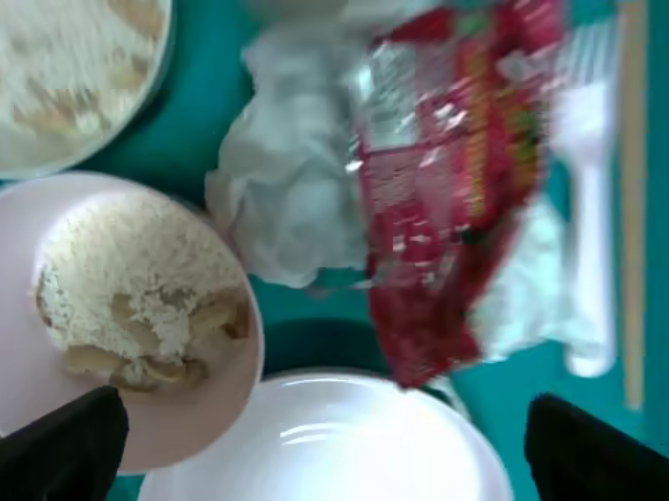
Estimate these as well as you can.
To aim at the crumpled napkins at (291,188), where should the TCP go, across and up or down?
left 13 millimeters, up 15 millimeters
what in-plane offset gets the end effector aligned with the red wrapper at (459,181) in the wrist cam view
right 49 millimeters, up 23 millimeters
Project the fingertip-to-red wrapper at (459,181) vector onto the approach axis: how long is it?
~89 millimeters
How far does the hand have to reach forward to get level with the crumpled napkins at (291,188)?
~103 millimeters
